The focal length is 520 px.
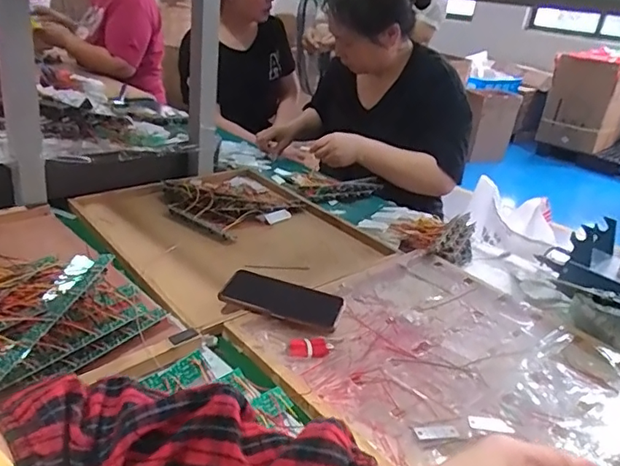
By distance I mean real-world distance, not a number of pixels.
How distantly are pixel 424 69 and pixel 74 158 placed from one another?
75.2cm

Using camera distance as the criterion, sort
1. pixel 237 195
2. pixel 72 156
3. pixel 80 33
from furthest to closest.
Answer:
pixel 80 33 > pixel 237 195 > pixel 72 156

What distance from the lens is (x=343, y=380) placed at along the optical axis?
1.969 ft

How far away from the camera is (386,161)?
114.5cm

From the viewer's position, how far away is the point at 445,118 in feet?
3.727

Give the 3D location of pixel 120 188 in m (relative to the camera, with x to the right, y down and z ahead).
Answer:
(-0.357, -0.083, 0.978)

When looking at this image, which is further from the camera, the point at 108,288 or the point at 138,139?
the point at 138,139

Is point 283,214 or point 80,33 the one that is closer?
point 283,214

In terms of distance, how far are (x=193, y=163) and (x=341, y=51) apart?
1.364 feet

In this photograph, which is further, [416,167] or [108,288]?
[416,167]

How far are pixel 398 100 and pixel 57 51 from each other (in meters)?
1.214

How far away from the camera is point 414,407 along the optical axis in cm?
56.6

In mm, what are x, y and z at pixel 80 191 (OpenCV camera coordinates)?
(-425, -76, 961)

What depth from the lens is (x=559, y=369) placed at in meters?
0.636

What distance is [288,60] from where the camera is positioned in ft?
5.493

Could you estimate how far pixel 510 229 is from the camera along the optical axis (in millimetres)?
1541

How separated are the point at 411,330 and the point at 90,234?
0.553 metres

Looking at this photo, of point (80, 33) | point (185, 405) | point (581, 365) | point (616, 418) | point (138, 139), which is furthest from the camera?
point (80, 33)

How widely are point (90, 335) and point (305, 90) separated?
1.755m

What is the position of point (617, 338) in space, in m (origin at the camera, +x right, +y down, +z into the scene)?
(0.418, 0.143, 0.706)

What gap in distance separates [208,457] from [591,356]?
56.6 centimetres

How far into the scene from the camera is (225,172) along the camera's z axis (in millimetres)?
1117

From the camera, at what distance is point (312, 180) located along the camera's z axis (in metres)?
1.162
